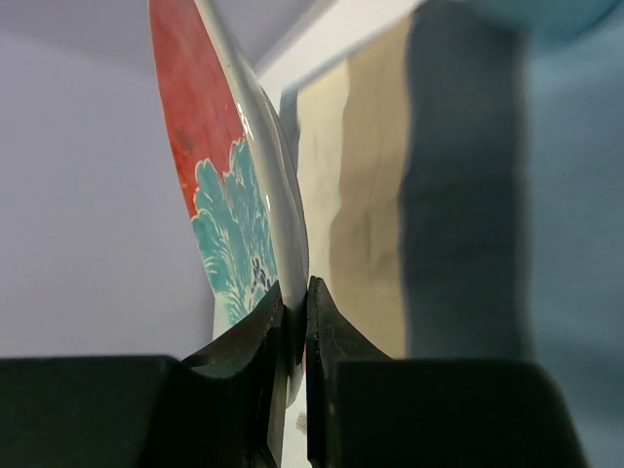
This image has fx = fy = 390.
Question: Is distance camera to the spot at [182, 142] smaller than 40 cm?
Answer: Yes

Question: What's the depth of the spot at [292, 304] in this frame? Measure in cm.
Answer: 11.3 cm

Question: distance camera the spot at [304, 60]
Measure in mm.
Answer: 631 mm

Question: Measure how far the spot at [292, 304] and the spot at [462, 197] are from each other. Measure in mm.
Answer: 256 mm

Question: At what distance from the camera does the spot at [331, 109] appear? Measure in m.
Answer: 0.525 m

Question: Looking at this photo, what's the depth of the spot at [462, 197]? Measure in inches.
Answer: 12.8 in

